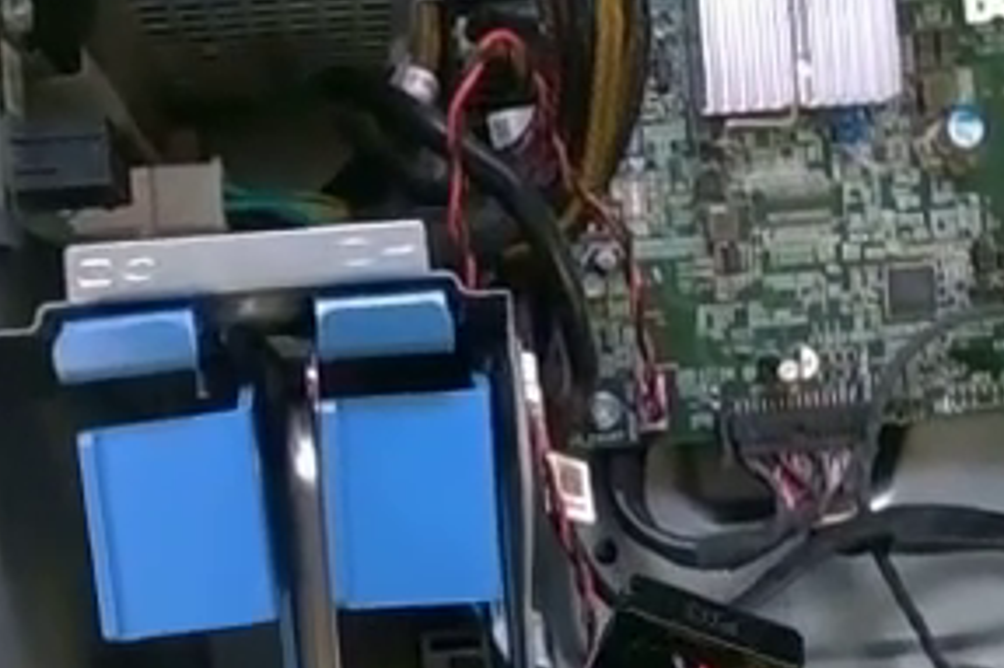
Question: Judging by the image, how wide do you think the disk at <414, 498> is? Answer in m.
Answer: Roughly 0.021 m.

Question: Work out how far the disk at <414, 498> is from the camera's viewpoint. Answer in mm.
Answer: Roughly 172 mm.

